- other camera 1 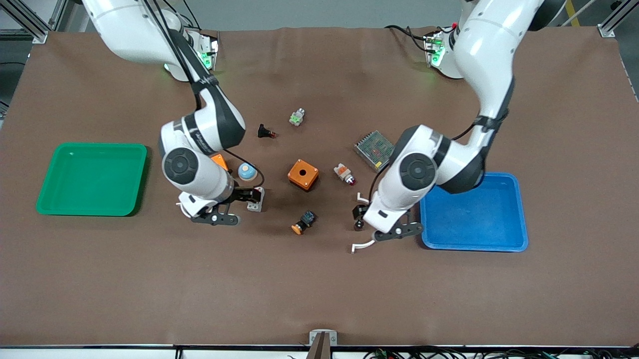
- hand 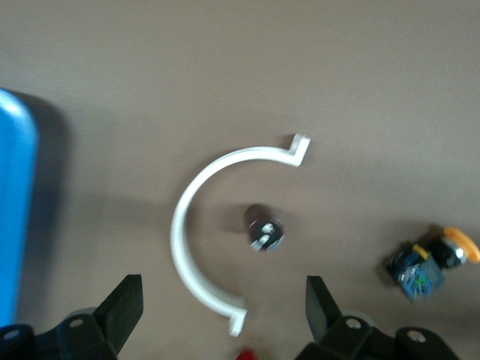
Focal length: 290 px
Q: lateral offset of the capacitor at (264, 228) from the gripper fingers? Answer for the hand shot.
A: 28mm to the right
